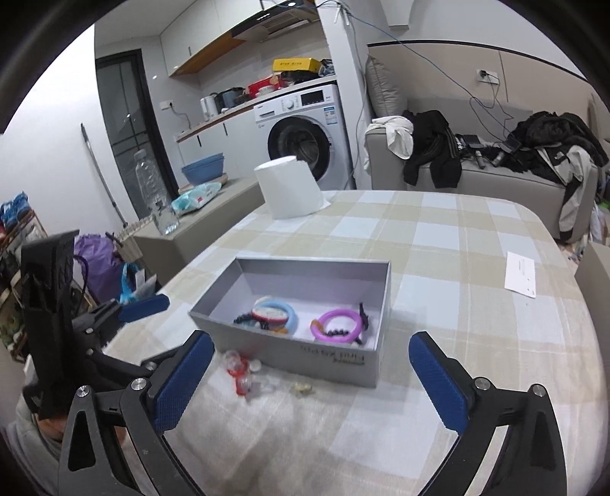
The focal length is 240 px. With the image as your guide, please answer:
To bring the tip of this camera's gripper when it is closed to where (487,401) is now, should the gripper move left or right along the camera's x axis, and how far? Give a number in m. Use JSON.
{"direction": "right", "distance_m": 0.056}

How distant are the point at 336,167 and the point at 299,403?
1.39 meters

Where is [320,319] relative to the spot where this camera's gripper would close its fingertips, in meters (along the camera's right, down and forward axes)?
(0.007, 0.021, 0.115)

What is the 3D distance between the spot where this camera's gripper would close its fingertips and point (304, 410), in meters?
0.10

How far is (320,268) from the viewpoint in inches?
9.48

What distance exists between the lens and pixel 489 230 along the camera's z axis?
314 mm

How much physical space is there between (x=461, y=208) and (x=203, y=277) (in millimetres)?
502

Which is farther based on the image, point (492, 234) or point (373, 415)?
point (492, 234)

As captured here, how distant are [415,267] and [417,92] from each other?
158.9 centimetres

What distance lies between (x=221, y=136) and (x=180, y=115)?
2.600 feet

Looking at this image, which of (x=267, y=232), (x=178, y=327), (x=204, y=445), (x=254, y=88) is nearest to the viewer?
(x=204, y=445)

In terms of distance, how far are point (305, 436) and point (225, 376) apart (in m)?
0.11

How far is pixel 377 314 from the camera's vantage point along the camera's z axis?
0.783 feet

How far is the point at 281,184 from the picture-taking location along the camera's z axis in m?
0.46

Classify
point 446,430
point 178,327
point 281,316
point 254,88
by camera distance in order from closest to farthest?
point 446,430
point 281,316
point 178,327
point 254,88

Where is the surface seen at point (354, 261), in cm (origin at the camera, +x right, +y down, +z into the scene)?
(4.1, -0.3, 22.2)

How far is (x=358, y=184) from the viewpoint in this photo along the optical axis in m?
1.39

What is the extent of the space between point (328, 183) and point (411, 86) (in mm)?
959

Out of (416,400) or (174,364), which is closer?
(174,364)

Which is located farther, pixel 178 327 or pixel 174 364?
pixel 178 327

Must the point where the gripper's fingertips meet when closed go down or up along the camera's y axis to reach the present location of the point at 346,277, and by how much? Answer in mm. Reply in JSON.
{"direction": "up", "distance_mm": 24}

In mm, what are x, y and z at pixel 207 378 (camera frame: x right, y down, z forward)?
(-111, 121, 213)

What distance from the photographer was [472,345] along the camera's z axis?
7.03 inches

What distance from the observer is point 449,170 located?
2.894ft

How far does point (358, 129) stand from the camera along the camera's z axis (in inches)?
46.23

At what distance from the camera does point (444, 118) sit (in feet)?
3.21

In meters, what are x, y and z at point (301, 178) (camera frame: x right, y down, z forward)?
(-0.023, -0.183, 0.475)
